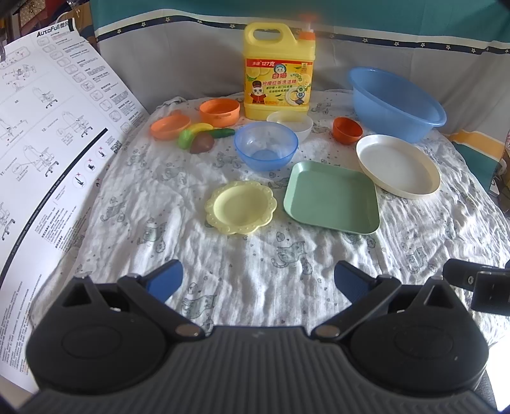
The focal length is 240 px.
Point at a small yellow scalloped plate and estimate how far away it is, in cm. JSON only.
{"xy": [240, 207], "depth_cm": 33.3}
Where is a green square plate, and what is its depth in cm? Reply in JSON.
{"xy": [331, 198], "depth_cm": 35.1}
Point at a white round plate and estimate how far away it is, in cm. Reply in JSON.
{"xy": [398, 165], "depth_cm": 41.3}
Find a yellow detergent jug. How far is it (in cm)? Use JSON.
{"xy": [277, 68], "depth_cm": 42.7}
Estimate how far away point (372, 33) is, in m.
0.45
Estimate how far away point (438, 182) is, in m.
0.36
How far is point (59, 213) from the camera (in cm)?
31.6
